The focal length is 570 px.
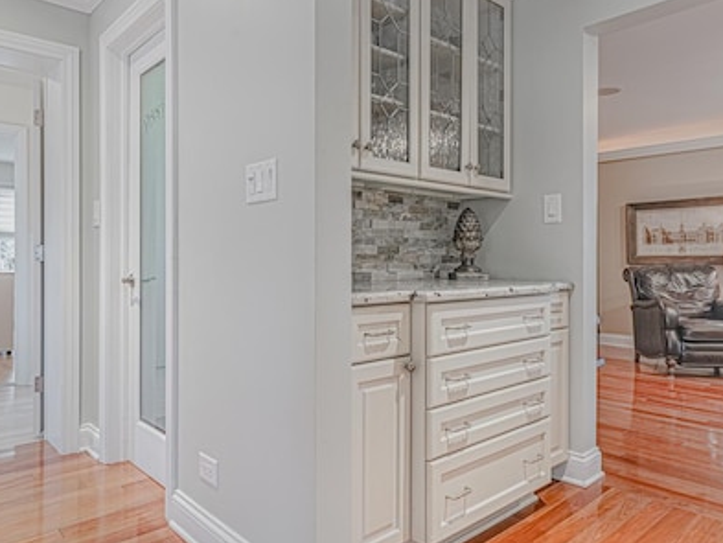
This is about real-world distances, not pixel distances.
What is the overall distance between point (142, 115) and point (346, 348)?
1.88 metres

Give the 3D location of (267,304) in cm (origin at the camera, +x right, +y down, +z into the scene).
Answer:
(-27, 10, 163)

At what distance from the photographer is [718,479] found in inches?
102

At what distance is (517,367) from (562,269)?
662 millimetres

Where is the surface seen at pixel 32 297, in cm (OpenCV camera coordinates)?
(-254, 20, 438)

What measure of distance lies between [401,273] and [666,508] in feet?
4.77

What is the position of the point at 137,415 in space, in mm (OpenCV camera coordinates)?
(-1102, 707, 2773)

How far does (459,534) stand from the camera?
6.53 ft

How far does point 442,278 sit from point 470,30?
1.12 meters

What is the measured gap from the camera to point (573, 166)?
254 centimetres

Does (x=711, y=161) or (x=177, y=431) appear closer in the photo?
(x=177, y=431)

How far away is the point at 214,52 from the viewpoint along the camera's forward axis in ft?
6.35

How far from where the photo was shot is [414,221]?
275cm

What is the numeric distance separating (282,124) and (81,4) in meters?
2.02

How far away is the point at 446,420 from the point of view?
1814 millimetres

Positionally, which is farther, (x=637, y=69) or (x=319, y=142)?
(x=637, y=69)

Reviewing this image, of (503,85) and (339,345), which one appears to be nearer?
(339,345)

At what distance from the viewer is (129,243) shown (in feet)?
9.15

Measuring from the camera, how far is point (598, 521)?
215cm

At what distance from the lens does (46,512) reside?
222cm

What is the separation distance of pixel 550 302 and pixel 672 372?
361 cm

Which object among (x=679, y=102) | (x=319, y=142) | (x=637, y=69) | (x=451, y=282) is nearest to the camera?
(x=319, y=142)

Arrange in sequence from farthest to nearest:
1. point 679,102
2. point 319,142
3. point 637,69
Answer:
point 679,102
point 637,69
point 319,142
